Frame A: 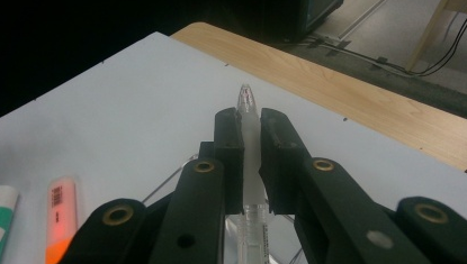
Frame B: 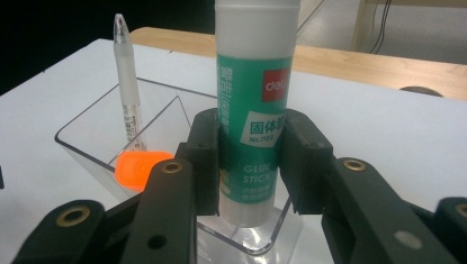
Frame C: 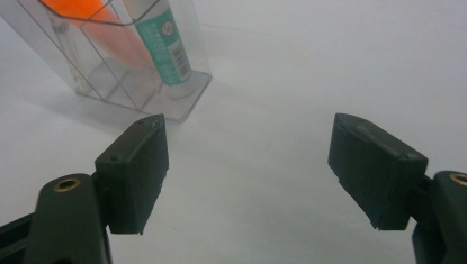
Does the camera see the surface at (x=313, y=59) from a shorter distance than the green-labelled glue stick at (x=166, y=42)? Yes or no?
no
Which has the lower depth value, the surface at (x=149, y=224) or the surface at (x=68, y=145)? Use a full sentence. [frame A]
Looking at the surface at (x=149, y=224) and the surface at (x=68, y=145), what sits nearer the lens is the surface at (x=149, y=224).
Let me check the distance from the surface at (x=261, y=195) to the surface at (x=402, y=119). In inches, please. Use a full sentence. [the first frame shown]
The estimated distance from the surface at (x=402, y=119) to the surface at (x=261, y=195) is 12.4 inches.
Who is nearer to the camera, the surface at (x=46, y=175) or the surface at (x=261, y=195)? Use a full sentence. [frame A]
Of the two, the surface at (x=46, y=175) and the surface at (x=261, y=195), the one nearest the camera is the surface at (x=261, y=195).
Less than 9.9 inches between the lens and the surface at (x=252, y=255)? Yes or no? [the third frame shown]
yes
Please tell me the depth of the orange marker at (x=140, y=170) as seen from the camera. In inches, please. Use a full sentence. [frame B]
The distance from the camera to the orange marker at (x=140, y=170) is 3.7 inches.
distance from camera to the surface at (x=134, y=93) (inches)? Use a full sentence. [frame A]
The surface at (x=134, y=93) appears at a camera distance of 14.8 inches.
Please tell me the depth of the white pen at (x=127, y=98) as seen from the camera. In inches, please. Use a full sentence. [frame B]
The picture puts the white pen at (x=127, y=98) at a depth of 6.2 inches.
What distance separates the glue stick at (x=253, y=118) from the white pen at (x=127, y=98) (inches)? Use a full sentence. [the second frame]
In the real scene, the glue stick at (x=253, y=118) and the white pen at (x=127, y=98) are separated by 4.2 inches, point to point.
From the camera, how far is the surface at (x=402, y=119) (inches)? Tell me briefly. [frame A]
The surface at (x=402, y=119) sits 12.6 inches from the camera.
